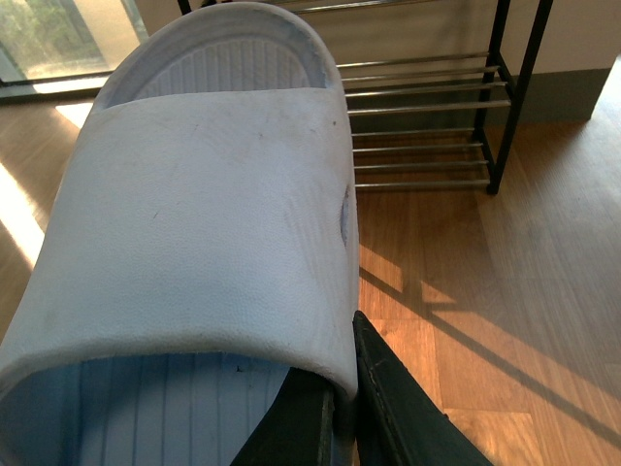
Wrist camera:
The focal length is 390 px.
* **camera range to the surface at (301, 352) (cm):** 6.8
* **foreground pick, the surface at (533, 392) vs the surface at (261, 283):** surface at (261, 283)
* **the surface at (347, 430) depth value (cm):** 7.8
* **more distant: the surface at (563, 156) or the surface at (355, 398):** surface at (563, 156)
